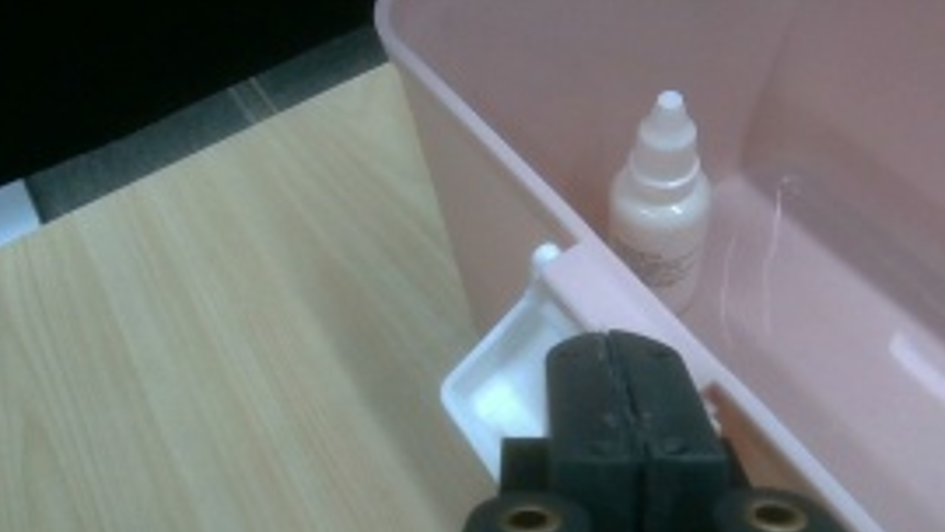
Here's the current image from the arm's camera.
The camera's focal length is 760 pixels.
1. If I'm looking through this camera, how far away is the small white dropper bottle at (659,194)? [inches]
About 8.5 in.
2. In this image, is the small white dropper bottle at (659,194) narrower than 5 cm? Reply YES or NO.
YES
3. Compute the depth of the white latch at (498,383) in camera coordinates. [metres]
About 0.136 m.
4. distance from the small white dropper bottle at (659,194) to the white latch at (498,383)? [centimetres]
Somewhere around 10.4 cm.
